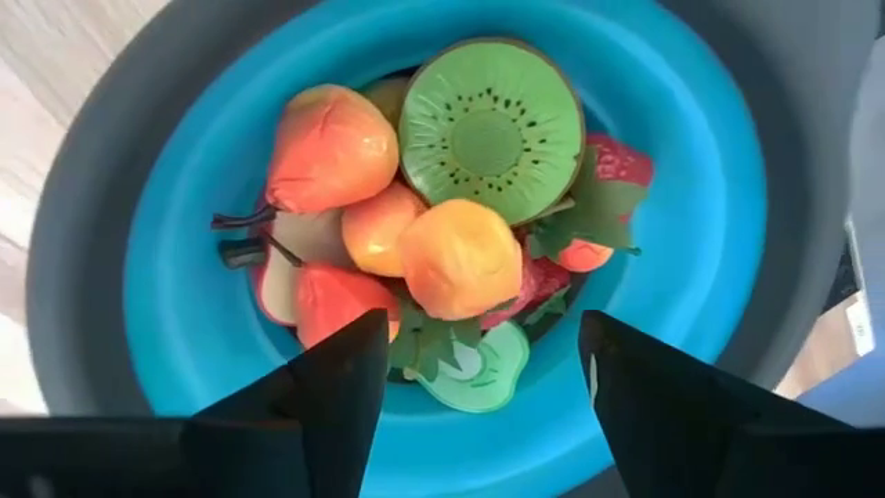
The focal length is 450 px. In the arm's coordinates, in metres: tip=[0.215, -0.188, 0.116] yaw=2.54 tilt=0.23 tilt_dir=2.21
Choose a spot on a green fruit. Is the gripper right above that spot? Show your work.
Green fruit: at (492, 116)
Going straight down, the gripper lands at: (480, 315)
Gap right in the image ≈ 0.006 m
Gap up in the image ≈ 0.046 m
Image right, in the arm's axes = (cos(yaw), sin(yaw)) = (cos(2.54), sin(2.54)) = (-0.824, 0.566)
Image up, in the arm's axes = (-sin(yaw), cos(yaw)) = (-0.566, -0.824)
Move = gap right × image right + gap up × image up = 0.006 × (-0.824, 0.566) + 0.046 × (-0.566, -0.824) = (-0.031, -0.035) m
Goal = tip + move = (0.215, -0.188) + (-0.031, -0.035) = (0.184, -0.223) m
Distance to move = √((-0.031)² + (-0.035)²) = 0.047 m
Lined up (within 0.02 m)? 0.047 ≥ 0.02, so no
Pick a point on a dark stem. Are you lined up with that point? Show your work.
Dark stem: at (226, 222)
Going straight down, the gripper lands at: (480, 315)
Gap right in the image ≈ -0.062 m
Gap up in the image ≈ 0.019 m
Image right, in the arm's axes = (cos(yaw), sin(yaw)) = (cos(2.54), sin(2.54)) = (-0.824, 0.566)
Image up, in the arm's axes = (-sin(yaw), cos(yaw)) = (-0.566, -0.824)
Move = gap right × image right + gap up × image up = -0.062 × (-0.824, 0.566) + 0.019 × (-0.566, -0.824) = (0.040, -0.051) m
Goal = tip + move = (0.215, -0.188) + (0.040, -0.051) = (0.255, -0.239) m
Distance to move = √(0.040² + (-0.051)²) = 0.065 m
Lined up (within 0.02 m)? 0.065 ≥ 0.02, so no
